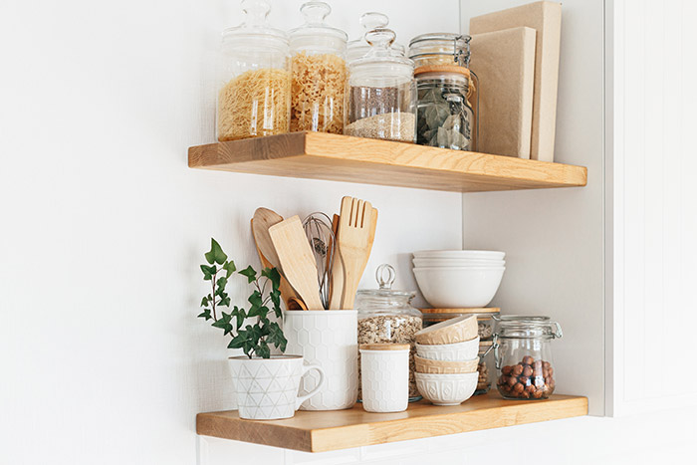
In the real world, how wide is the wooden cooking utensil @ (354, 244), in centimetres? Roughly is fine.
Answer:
It measures about 6 centimetres.
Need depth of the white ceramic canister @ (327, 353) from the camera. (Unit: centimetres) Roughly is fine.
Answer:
Estimated at 199 centimetres.
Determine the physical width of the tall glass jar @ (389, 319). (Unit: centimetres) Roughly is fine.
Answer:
It measures about 10 centimetres.
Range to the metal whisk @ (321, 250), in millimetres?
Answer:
About 2088 millimetres.
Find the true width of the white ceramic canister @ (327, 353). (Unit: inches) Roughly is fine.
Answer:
About 4 inches, judging by the image.
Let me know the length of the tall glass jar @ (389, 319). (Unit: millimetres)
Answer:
217 millimetres or so.
